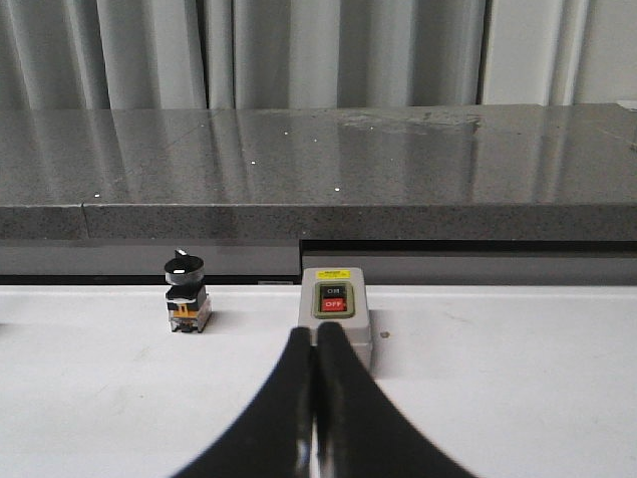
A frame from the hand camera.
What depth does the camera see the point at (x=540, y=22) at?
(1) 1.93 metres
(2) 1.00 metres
(2) 1.00 metres
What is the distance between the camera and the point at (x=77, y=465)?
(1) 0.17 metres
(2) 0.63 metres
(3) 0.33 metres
(3) 0.33 metres
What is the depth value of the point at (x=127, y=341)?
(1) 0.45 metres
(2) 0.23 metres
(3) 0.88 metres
(1) 0.45 metres
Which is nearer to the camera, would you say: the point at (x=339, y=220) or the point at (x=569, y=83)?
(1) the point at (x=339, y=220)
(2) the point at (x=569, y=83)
(1) the point at (x=339, y=220)
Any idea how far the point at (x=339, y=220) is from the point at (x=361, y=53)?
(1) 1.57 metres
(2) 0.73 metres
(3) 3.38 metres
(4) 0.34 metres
(2) 0.73 metres
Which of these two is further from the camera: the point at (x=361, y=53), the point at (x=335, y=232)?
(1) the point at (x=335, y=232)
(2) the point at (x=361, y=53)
(2) the point at (x=361, y=53)
